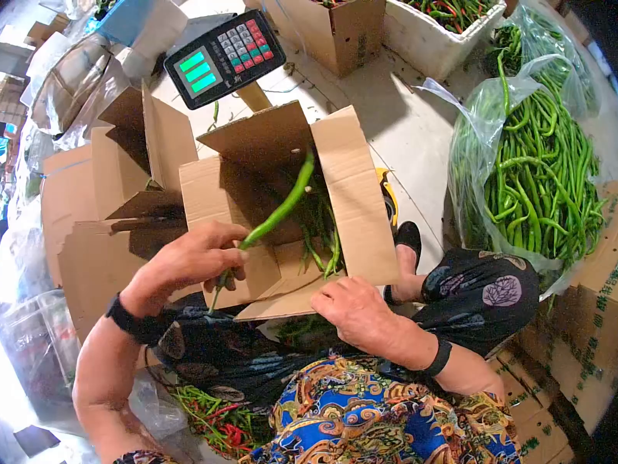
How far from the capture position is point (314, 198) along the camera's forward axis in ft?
1.88

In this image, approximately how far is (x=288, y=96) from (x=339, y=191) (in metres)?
0.51

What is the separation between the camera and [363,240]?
1.153 ft

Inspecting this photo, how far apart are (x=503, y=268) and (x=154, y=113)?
849 millimetres

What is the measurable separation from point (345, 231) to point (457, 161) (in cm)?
32.9

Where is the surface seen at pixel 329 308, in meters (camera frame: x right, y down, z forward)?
(0.027, 0.096, 0.289)

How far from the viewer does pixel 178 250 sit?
21.6 cm

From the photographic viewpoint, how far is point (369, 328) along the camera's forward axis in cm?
26.5

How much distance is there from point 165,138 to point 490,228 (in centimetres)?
82.6

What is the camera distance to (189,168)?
40.3 centimetres

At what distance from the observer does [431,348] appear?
246 millimetres

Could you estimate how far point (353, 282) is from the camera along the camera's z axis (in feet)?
1.05

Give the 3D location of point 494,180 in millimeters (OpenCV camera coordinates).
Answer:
(378, -103, 362)

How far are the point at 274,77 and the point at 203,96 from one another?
38.4 centimetres

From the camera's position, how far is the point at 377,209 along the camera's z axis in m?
0.34

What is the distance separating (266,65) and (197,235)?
38.3 cm

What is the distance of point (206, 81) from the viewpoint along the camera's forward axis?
39.3 cm

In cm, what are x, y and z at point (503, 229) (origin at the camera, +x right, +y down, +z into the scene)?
(37.8, -0.6, 34.4)
